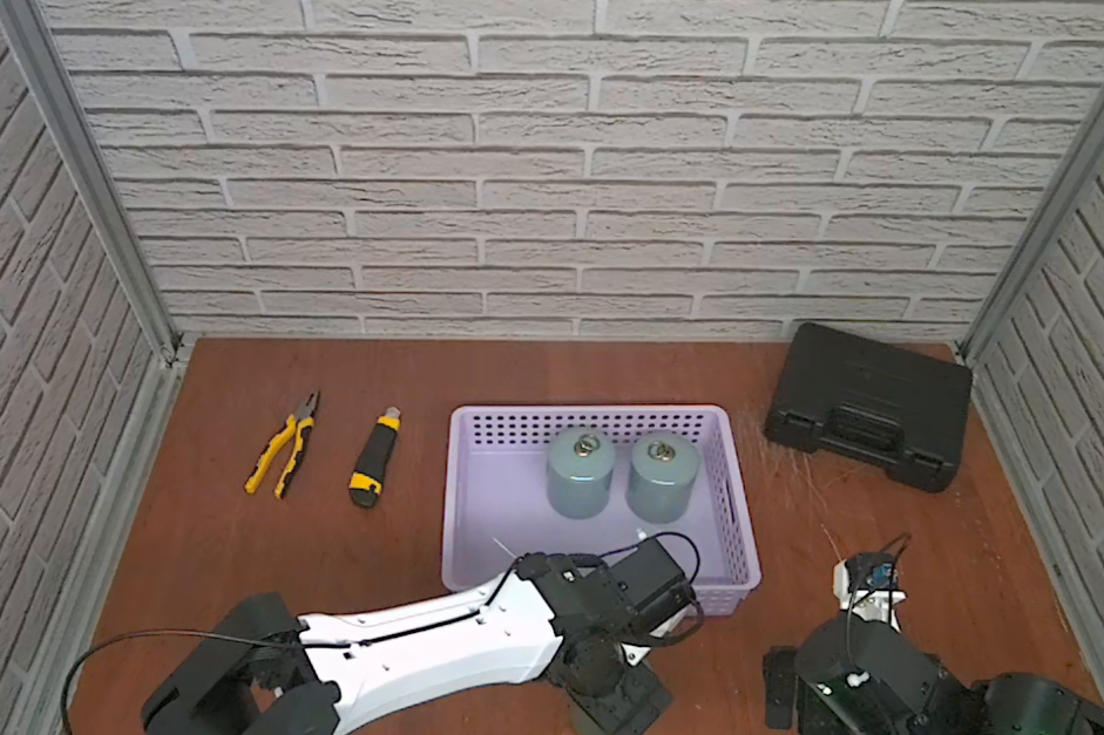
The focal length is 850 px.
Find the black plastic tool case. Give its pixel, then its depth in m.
(905, 409), 1.086 m
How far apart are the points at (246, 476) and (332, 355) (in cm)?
24.3
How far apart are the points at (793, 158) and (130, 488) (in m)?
0.94
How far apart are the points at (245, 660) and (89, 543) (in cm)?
71.6
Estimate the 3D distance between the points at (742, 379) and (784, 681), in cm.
60.2
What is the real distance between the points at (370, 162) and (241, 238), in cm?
22.1
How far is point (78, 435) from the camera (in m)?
1.04
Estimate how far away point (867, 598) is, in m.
0.62
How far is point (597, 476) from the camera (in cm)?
99.5
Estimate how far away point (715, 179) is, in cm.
106.5
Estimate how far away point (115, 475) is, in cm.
113.2
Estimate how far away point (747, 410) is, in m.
1.15
